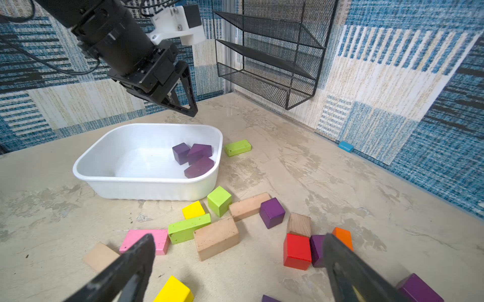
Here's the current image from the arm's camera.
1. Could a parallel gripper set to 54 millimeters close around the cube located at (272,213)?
yes
